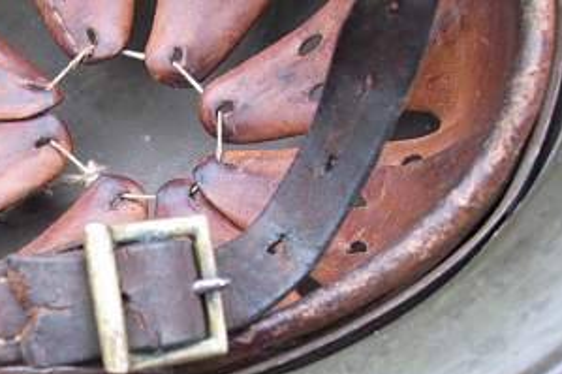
> Is the brass buckle located at x=113, y=297 less than 16 centimeters from the camera?
A. No
B. Yes
A. No
> Nearer to camera: the spot at pixel x=149, y=145, or the spot at pixel x=459, y=327?
A. the spot at pixel x=149, y=145
B. the spot at pixel x=459, y=327
B. the spot at pixel x=459, y=327
> What's the depth to the spot at pixel x=461, y=243?
A. 191.2 centimeters
B. 40.4 centimeters
C. 87.9 centimeters
D. 415.9 centimeters
B. 40.4 centimeters
> The spot at pixel x=106, y=316 — depth?
A. 20.8 centimeters
B. 37.2 centimeters
B. 37.2 centimeters
> How much is the distance from the brass buckle located at x=113, y=297 to the spot at pixel x=149, y=145?
A. 33.0 centimeters
B. 16.1 centimeters
B. 16.1 centimeters
